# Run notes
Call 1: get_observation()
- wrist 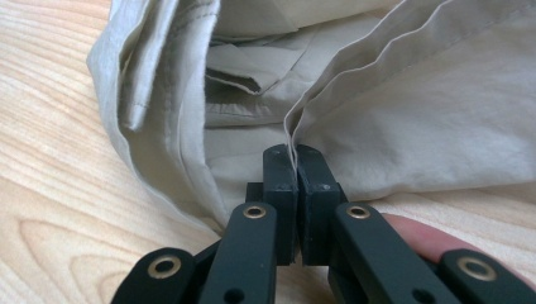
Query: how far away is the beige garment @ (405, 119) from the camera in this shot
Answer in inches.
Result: about 4.0 inches
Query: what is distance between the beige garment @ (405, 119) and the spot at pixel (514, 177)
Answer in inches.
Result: about 1.5 inches
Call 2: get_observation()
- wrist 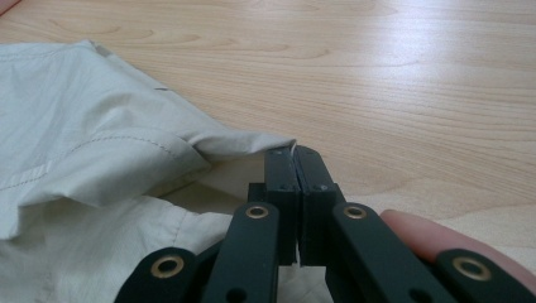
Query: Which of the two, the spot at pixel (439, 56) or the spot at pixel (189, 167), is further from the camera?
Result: the spot at pixel (439, 56)
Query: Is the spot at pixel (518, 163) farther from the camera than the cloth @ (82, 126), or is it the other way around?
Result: the cloth @ (82, 126)
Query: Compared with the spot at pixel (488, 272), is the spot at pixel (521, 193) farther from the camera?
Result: yes
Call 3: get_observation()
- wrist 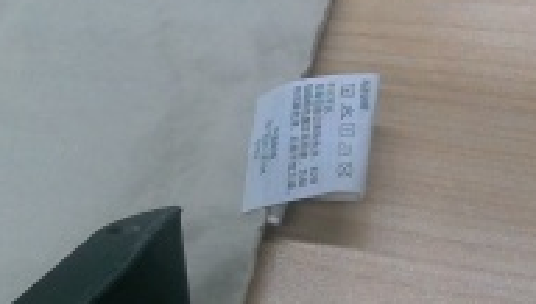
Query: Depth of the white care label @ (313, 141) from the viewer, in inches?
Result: about 4.7 inches
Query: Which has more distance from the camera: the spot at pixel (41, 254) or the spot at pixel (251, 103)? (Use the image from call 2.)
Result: the spot at pixel (251, 103)
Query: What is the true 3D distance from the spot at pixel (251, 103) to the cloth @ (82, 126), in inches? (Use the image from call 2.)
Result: about 4.3 inches
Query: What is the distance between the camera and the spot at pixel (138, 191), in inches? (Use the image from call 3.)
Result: about 5.2 inches
